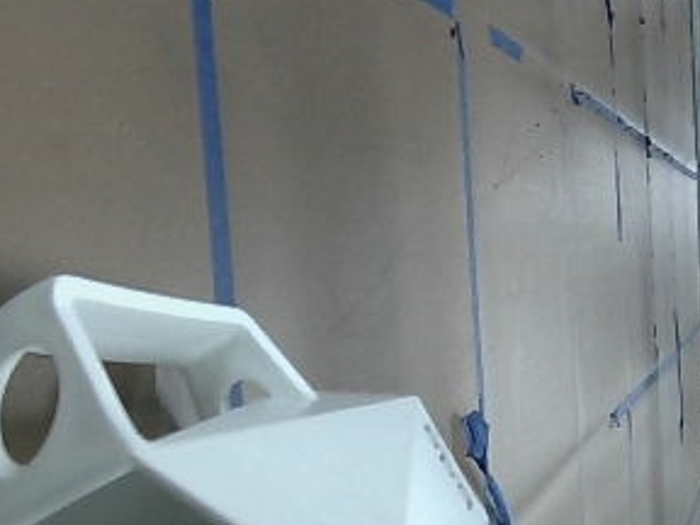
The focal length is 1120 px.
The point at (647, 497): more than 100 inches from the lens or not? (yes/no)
No
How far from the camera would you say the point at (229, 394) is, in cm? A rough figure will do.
25 centimetres from the camera.
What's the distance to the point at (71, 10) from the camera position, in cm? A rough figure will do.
About 22 centimetres from the camera.
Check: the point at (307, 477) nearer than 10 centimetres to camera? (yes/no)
No
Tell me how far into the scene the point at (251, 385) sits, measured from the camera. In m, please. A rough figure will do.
About 0.25 metres.
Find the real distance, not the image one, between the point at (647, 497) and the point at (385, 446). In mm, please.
About 920 millimetres, straight-line.
